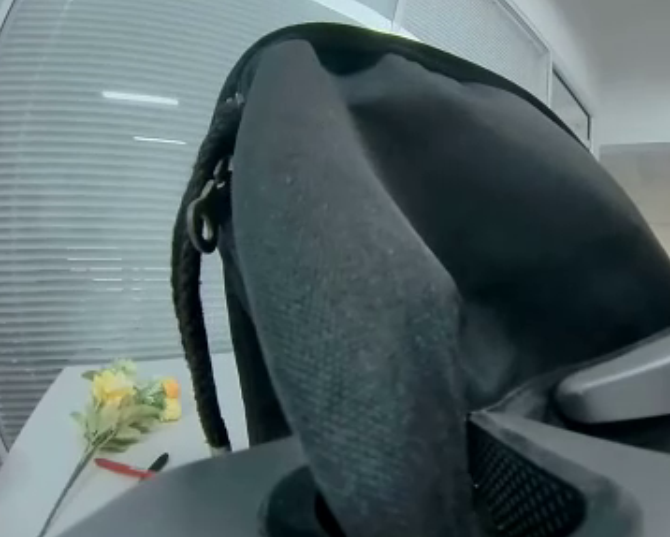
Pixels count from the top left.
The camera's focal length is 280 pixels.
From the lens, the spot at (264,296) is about 80 millimetres away.
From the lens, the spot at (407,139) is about 117 millimetres away.
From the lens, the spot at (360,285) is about 73 millimetres away.
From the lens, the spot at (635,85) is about 1220 millimetres away.
